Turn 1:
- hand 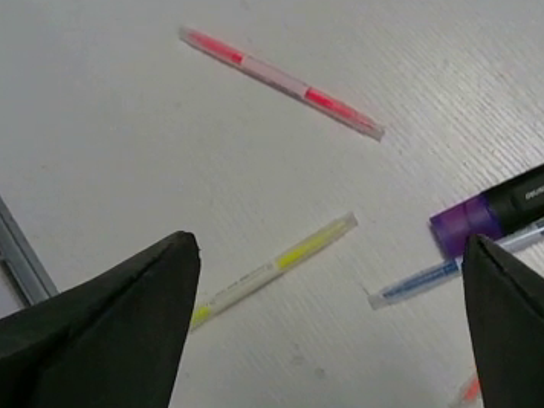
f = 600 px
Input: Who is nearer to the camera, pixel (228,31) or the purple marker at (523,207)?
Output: Looks like the purple marker at (523,207).
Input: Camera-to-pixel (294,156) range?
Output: Pixel (294,156) sits about 36.8 cm away.
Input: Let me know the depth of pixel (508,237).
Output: That's 31.5 cm.
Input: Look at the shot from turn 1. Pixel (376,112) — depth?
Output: About 35.6 cm.
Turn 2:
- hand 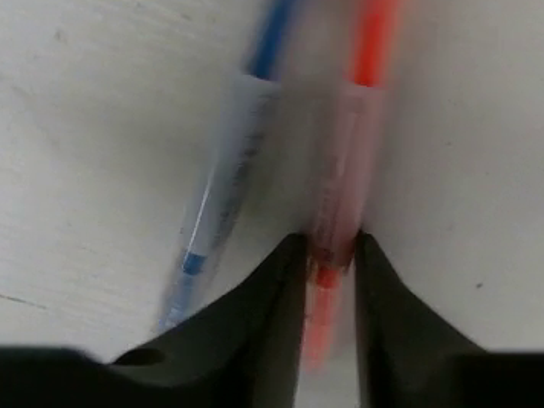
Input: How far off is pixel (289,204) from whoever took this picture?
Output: Maybe 14.3 cm.
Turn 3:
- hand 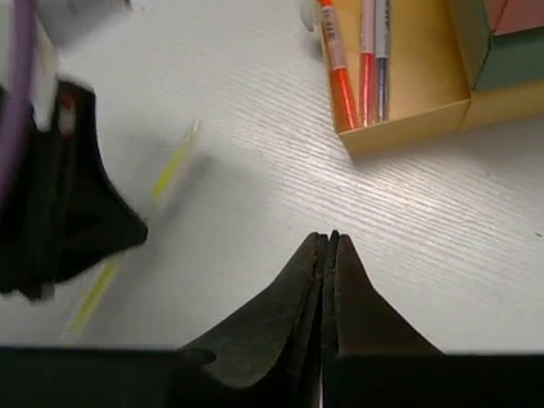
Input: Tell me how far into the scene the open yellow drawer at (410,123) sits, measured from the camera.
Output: Roughly 35.8 cm.
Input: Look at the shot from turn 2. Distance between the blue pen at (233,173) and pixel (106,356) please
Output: I get 7.9 cm.
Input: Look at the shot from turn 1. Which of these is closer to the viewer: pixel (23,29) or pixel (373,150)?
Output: Pixel (373,150), I think.
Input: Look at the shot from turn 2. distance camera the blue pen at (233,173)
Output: The camera is 13.8 cm from the blue pen at (233,173).
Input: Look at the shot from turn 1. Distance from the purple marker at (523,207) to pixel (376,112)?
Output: Estimated: 10.4 cm.
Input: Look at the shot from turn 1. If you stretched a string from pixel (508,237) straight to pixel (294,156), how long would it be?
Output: 13.5 cm
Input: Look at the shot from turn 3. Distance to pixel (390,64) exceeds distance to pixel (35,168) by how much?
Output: 15.0 cm behind.
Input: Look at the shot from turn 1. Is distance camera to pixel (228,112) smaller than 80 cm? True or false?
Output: True.
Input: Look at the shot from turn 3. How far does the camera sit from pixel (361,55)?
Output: About 41.3 cm from the camera.
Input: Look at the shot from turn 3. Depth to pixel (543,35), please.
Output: Maybe 25.6 cm.
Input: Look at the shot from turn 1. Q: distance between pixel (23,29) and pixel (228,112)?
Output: ~17.4 cm
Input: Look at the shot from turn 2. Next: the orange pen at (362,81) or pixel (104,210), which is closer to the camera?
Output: The orange pen at (362,81) is nearer the lens.
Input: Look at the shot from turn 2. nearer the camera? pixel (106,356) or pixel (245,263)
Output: It looks like pixel (245,263) is nearer.
